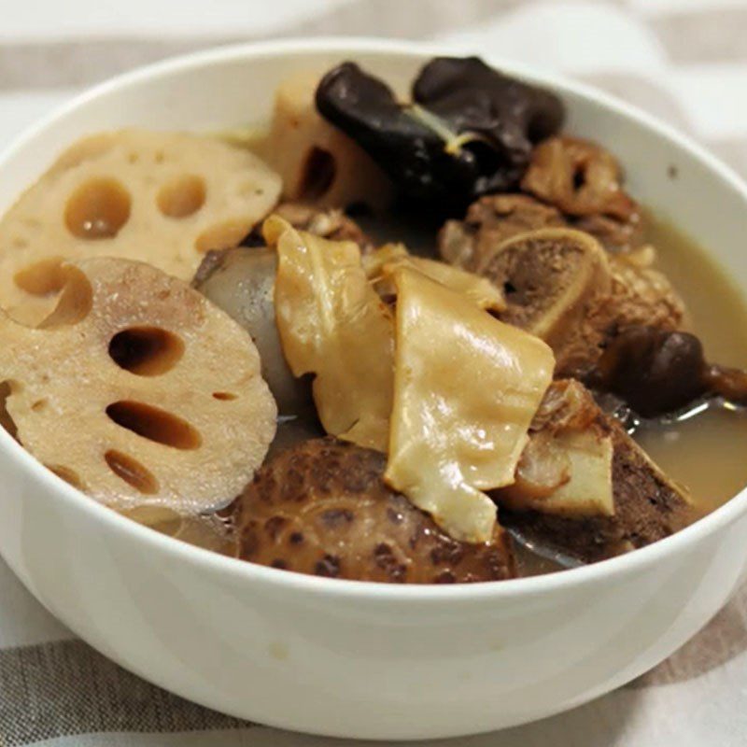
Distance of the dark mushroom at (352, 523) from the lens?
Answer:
Estimated at 41.7 cm.
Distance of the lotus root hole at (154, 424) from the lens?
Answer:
Estimated at 45.3 cm.
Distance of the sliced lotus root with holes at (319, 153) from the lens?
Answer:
Estimated at 53.4 cm.
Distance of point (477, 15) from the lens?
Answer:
Estimated at 70.8 cm.
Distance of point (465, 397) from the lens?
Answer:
Estimated at 43.9 cm.
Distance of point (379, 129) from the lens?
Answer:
Estimated at 51.6 cm.
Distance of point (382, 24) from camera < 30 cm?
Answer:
No.
